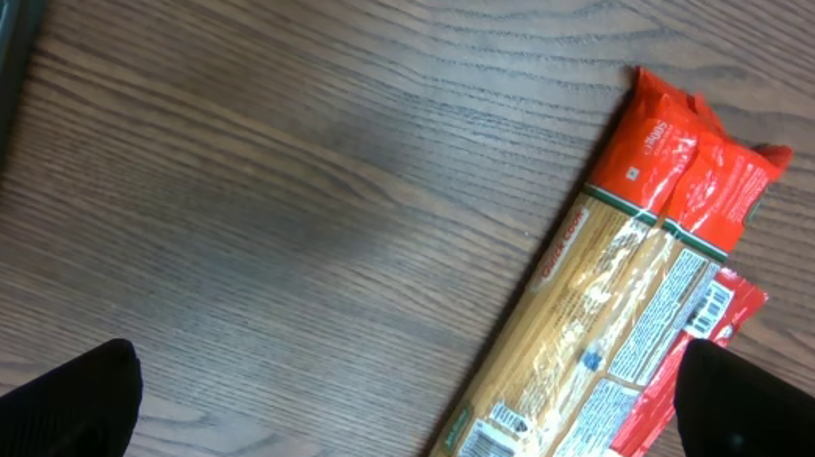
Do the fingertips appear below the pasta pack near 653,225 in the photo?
Yes.
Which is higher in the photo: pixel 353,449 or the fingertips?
The fingertips are higher in the photo.
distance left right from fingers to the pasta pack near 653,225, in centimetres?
Best guess: 12.5 cm right.
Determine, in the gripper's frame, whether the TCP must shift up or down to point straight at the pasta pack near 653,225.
Shift down.
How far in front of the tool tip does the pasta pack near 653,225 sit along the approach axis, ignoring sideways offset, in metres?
0.144 m more.
